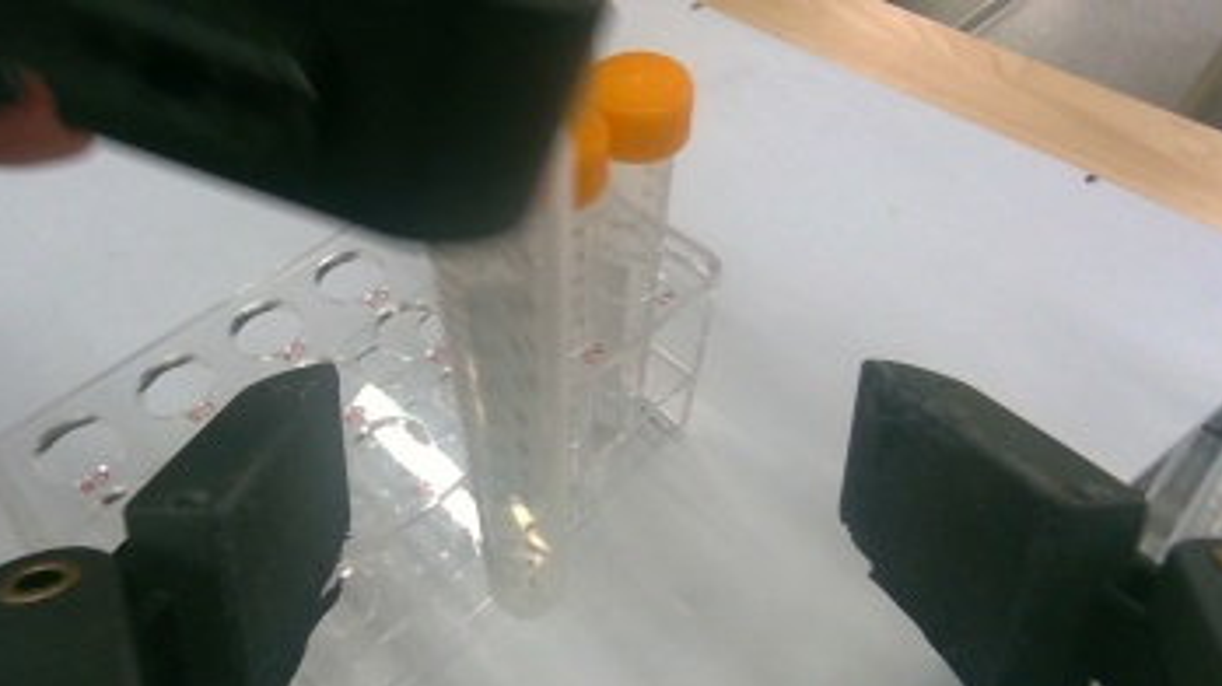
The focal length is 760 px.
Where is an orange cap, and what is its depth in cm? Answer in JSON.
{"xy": [642, 82], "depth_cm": 14.1}
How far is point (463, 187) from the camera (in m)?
0.061
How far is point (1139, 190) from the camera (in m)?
0.327
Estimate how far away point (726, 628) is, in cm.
20.6
